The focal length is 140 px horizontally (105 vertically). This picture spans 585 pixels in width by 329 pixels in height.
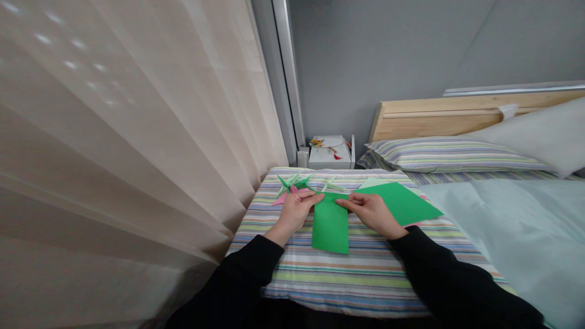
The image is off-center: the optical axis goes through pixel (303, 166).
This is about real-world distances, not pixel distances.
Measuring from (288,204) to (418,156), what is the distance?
0.747m

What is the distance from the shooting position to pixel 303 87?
1.029 meters

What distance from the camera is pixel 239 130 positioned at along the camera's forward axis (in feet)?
1.201

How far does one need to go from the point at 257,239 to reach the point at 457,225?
56.6 centimetres

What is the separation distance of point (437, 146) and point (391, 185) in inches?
23.59

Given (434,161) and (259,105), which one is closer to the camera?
(259,105)

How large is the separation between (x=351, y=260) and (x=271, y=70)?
33.20 inches

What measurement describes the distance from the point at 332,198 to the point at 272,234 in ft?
0.500

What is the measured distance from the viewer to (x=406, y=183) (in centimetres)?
45.6

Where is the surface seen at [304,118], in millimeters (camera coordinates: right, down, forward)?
(9, -520, 1185)

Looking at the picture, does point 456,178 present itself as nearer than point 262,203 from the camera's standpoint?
No

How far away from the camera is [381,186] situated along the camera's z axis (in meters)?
0.444

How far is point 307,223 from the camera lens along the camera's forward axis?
1.145 ft

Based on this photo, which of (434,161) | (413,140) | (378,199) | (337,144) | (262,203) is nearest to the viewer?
(378,199)

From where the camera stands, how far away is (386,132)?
1.074 m

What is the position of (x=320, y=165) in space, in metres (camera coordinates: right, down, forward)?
(0.095, -0.005, 0.840)

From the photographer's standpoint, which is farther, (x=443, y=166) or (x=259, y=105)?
(x=443, y=166)

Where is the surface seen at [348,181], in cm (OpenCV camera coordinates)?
(15.0, 6.9, 47.9)

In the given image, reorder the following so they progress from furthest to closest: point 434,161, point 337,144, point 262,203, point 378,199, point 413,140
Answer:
point 337,144
point 413,140
point 434,161
point 262,203
point 378,199

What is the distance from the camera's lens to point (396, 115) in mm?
986

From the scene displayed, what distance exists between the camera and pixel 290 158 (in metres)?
0.933

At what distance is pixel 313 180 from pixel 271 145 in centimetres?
25.3

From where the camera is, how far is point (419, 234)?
0.843 feet
